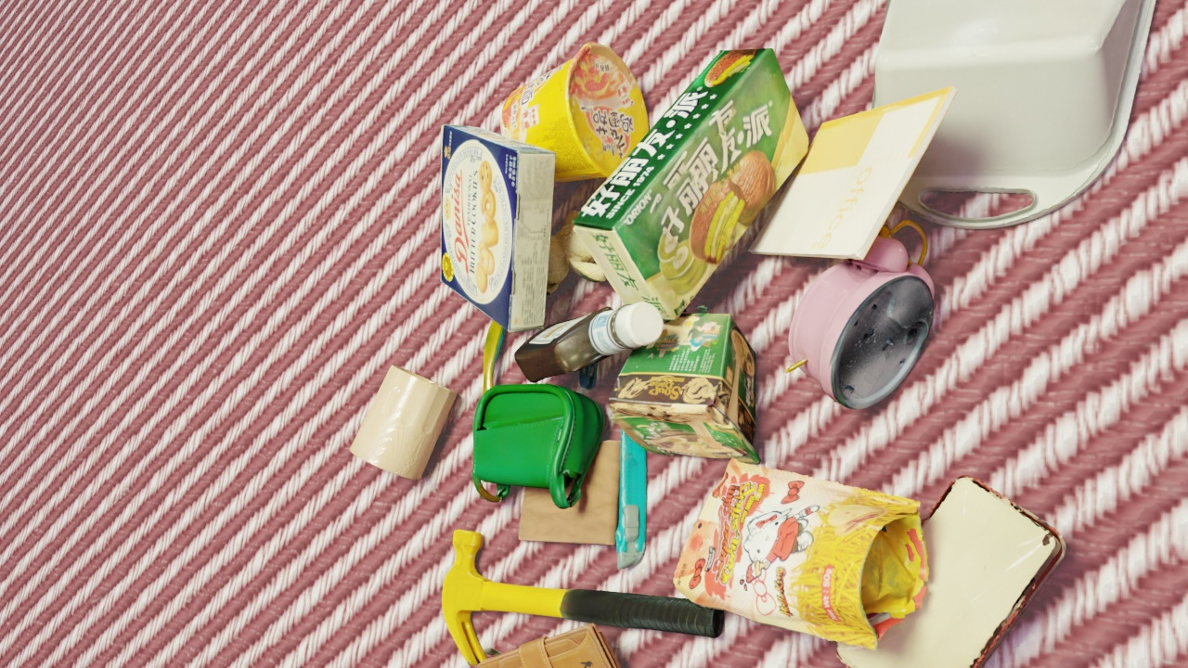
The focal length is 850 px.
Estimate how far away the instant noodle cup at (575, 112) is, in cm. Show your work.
Edge pixels: (611, 49), (527, 143)
Real size ~ 13.5 cm
Apparent size = sqrt((611 - 527)**2 + (143 - 49)**2) = 126 px
Distance from the camera = focal length * real size / apparent size = 850 * 13.5 / 126 = 91.1 cm
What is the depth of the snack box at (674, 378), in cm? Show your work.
Edge pixels: (608, 398), (755, 397)
Real size ~ 13.2 cm
Apparent size = sqrt((755 - 608)**2 + (398 - 397)**2) = 147 px
Distance from the camera = focal length * real size / apparent size = 850 * 13.2 / 147 = 76.3 cm
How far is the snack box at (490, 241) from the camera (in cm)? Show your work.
Edge pixels: (501, 135), (490, 318)
Real size ~ 19.2 cm
Apparent size = sqrt((501 - 490)**2 + (318 - 135)**2) = 183 px
Distance from the camera = focal length * real size / apparent size = 850 * 19.2 / 183 = 89.2 cm
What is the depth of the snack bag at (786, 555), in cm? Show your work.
Edge pixels: (690, 532), (926, 584)
Real size ~ 18.7 cm
Apparent size = sqrt((926 - 690)**2 + (584 - 532)**2) = 242 px
Distance from the camera = focal length * real size / apparent size = 850 * 18.7 / 242 = 65.7 cm
